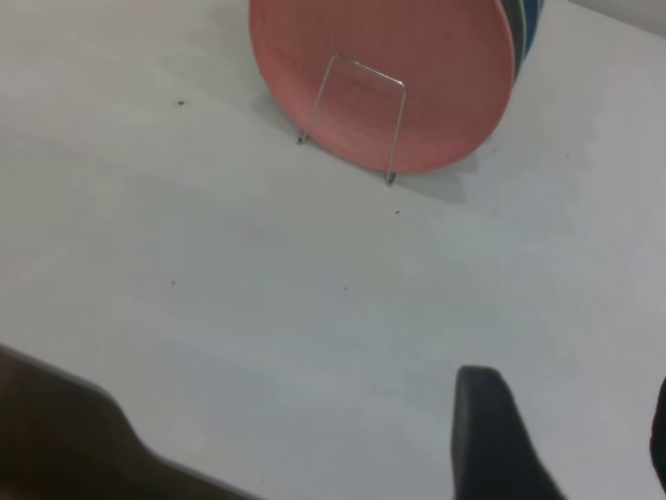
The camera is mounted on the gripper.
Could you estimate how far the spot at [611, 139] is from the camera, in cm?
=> 59.5 centimeters or so.
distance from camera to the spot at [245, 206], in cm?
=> Somewhere near 50.0 centimeters.
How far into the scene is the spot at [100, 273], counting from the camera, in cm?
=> The spot at [100, 273] sits about 45.5 centimeters away.
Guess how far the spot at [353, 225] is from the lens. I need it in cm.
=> I'd say 50.6 centimeters.
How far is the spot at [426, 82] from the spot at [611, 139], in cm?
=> ~21.5 centimeters
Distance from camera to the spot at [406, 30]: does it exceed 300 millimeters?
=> Yes
